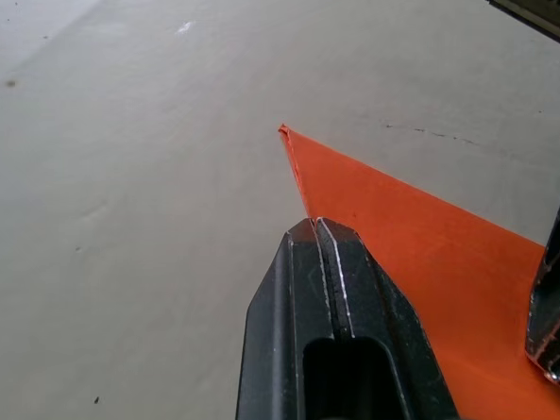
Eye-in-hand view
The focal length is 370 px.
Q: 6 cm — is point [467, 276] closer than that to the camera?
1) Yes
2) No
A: 2
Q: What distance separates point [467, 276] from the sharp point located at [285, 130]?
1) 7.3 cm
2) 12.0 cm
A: 1
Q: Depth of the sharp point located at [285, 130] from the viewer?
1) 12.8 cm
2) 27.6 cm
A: 1
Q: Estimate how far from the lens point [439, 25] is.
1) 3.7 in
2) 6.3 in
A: 2
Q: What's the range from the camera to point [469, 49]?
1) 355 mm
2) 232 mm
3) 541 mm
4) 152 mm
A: 4
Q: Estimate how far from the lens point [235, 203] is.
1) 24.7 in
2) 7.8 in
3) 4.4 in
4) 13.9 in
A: 3
